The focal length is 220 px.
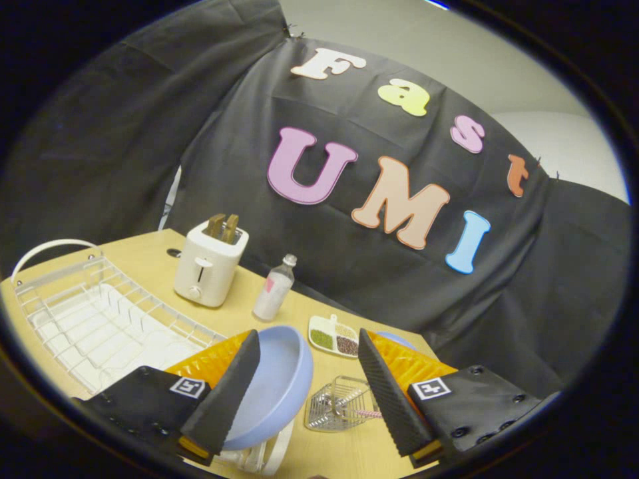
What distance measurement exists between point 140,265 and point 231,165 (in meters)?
0.541

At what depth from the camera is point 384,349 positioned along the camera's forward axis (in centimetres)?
10.7

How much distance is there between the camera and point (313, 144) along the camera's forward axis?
2.507 feet

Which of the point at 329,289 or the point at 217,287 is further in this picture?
the point at 329,289

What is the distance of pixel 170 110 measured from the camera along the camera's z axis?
20.10 inches

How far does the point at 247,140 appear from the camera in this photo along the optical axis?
74.8 cm

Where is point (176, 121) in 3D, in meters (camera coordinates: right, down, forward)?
(-0.539, -0.525, 0.574)

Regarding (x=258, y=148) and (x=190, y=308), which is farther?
(x=258, y=148)

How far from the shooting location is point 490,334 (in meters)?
0.705

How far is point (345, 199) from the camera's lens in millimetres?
781

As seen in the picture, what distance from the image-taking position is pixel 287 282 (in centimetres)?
46.3

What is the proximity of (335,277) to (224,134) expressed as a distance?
805 millimetres

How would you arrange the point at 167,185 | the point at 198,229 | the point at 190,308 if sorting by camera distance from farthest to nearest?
the point at 167,185 > the point at 198,229 > the point at 190,308

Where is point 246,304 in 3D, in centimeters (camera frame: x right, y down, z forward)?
(-18.5, 18.8, 51.0)

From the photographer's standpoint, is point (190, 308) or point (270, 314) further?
point (270, 314)

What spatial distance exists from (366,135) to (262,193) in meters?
0.483

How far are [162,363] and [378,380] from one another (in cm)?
32.5

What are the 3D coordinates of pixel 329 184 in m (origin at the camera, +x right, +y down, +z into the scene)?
(0.035, -0.232, 0.779)

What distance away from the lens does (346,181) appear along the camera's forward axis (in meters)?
0.774

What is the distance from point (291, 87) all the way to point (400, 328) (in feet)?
4.215

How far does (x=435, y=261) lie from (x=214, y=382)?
2.900ft

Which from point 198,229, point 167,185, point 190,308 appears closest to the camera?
point 190,308

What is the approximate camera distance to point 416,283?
2.617 ft
